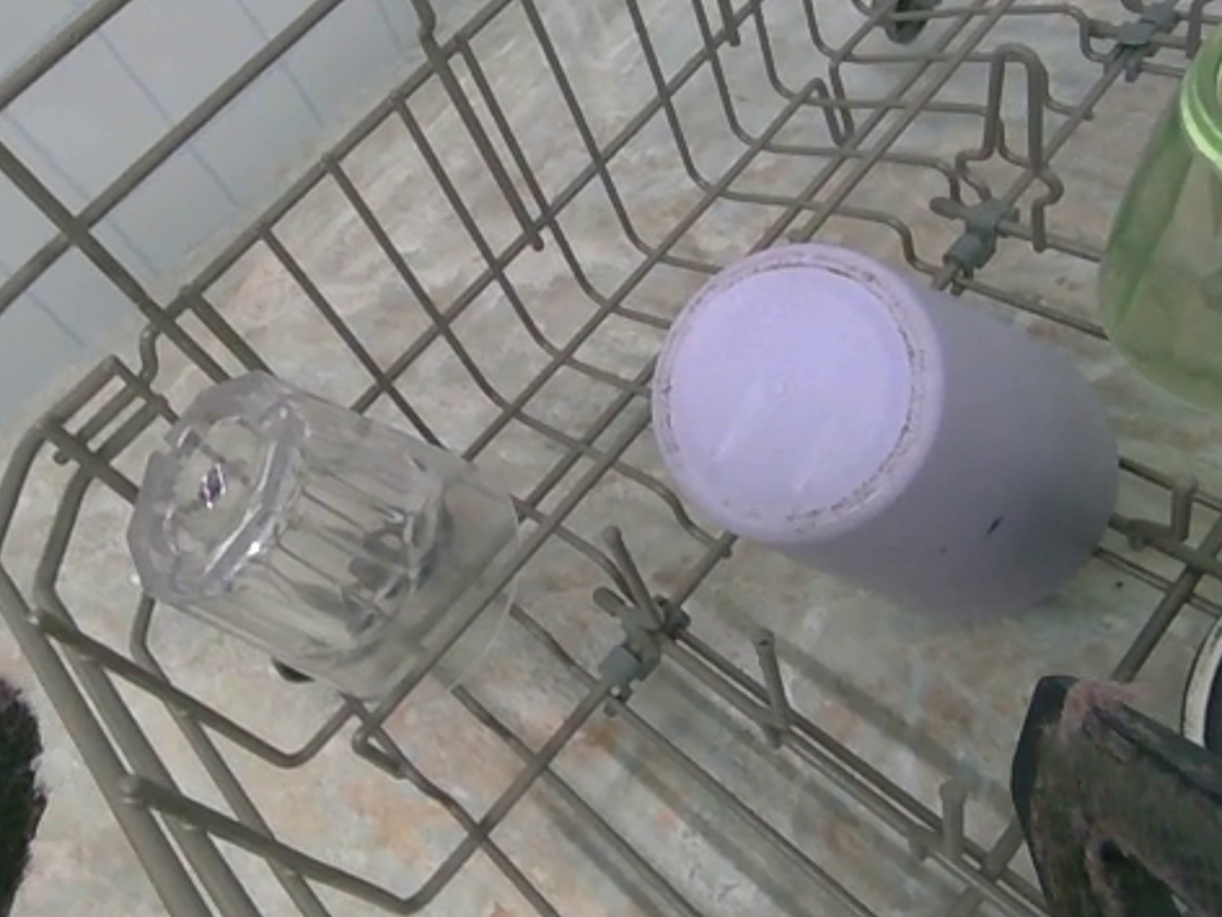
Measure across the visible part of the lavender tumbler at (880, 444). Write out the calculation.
Actual size ≈ 5.9 cm
Endpoints: (822, 567), (950, 298)
Size in pixels = √((950 - 822)² + (567 - 298)²) = 298 px
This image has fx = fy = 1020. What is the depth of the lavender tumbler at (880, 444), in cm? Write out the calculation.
Distance = focal length × actual size / size in pixels = 1020 × 5.9 / 298 = 20.2 cm
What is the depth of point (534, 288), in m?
0.477
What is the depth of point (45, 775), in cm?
40.8
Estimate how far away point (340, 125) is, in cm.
63.6
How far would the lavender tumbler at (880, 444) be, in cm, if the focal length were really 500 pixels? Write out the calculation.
Distance = focal length × actual size / size in pixels = 500 × 5.9 / 298 = 9.9 cm
